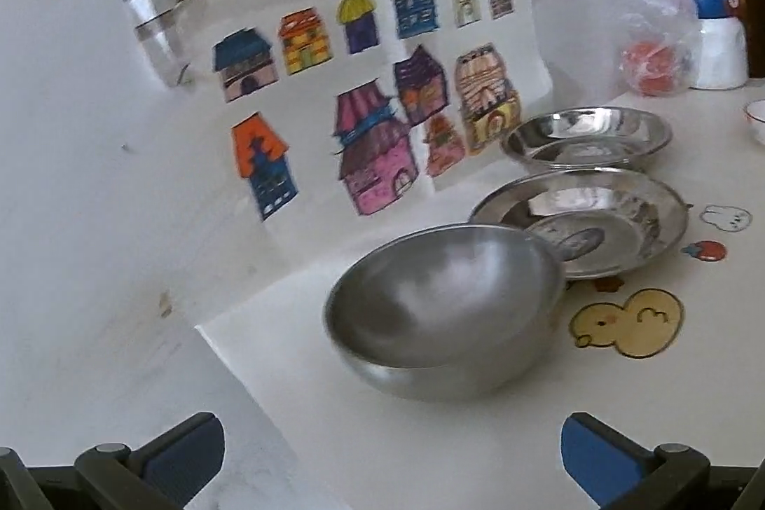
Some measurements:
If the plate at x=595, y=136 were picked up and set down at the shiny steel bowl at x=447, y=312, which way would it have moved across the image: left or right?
left
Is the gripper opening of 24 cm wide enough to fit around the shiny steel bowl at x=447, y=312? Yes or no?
yes
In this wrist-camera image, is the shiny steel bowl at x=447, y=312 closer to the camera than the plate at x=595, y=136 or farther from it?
closer
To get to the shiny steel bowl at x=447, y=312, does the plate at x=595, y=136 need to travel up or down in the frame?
down
